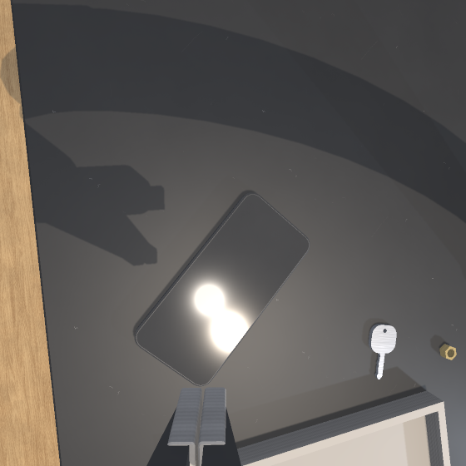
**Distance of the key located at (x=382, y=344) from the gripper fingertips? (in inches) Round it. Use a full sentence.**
The straight-line distance between the gripper tips and the key located at (x=382, y=344) is 9 in.

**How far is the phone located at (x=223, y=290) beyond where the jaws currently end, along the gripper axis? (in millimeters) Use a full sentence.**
The forward offset of the phone located at (x=223, y=290) from the gripper's fingertips along the tool axis is 124 mm.

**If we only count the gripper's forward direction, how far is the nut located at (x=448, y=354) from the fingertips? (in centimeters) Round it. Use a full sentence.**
The axial distance from the jaws to the nut located at (x=448, y=354) is 17 cm.

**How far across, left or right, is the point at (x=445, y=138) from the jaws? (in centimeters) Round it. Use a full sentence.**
Measured left/right from the fingertips, the point at (x=445, y=138) sits 23 cm right.

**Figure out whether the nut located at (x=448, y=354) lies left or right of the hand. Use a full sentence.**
The lateral correction needed for the nut located at (x=448, y=354) is to the right.

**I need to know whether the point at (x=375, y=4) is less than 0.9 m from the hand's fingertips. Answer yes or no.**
yes

